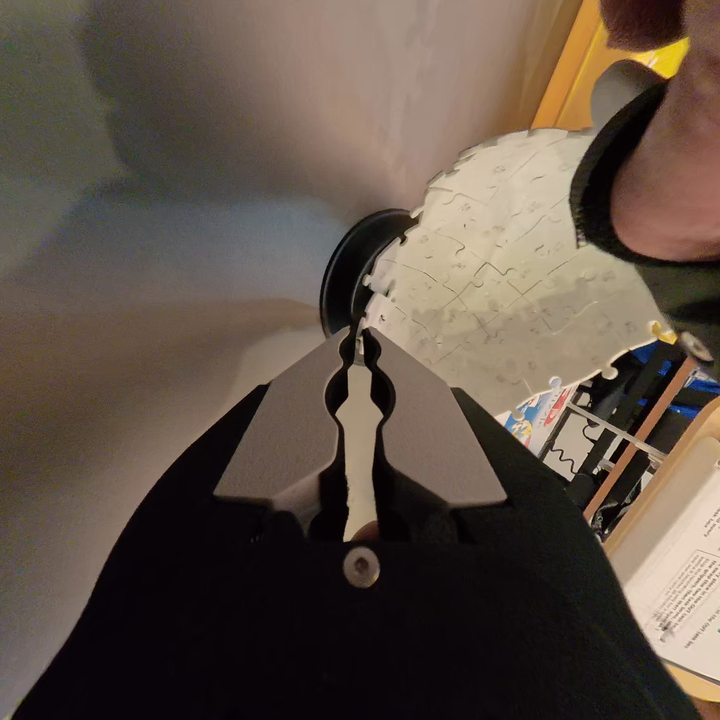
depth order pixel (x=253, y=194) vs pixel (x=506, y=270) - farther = pixel (x=506, y=270)
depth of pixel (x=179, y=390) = 0.13 meters
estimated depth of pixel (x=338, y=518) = 0.23 meters
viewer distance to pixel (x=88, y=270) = 0.10 meters
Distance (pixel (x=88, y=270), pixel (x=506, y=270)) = 0.18 meters
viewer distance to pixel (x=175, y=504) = 0.06 meters
